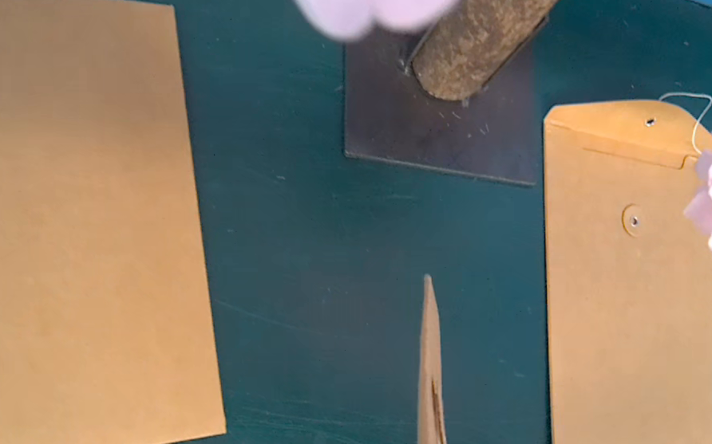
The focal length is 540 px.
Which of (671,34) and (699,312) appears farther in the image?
(671,34)

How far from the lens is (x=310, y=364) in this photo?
32.0cm

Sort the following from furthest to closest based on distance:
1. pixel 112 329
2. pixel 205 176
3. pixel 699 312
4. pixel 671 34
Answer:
1. pixel 671 34
2. pixel 699 312
3. pixel 205 176
4. pixel 112 329

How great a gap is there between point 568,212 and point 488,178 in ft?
0.231

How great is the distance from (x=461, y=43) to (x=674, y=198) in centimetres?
23.3

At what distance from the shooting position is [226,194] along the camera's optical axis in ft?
1.101

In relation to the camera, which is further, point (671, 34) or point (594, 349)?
point (671, 34)

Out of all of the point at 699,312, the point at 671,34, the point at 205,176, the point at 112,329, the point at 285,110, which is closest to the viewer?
the point at 112,329

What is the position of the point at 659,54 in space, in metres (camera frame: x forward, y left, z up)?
(0.456, -0.260, 0.130)

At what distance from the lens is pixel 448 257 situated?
0.360 meters

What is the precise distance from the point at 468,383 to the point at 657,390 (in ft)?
0.535

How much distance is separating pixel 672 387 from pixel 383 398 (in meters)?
0.238

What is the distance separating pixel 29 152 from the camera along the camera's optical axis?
31.5cm

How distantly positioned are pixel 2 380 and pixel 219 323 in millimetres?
104

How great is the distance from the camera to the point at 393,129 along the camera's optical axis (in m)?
0.371

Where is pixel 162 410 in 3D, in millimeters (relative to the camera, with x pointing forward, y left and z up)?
(295, 103, -98)

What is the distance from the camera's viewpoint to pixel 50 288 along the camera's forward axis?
0.299 metres

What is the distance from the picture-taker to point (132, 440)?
0.943ft

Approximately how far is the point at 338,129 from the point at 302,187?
0.146 ft

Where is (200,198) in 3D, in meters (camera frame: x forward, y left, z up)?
(0.331, 0.086, 0.009)

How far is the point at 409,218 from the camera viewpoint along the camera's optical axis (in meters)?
0.360

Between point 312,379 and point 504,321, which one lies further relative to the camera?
point 504,321

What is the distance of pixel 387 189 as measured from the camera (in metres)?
0.361
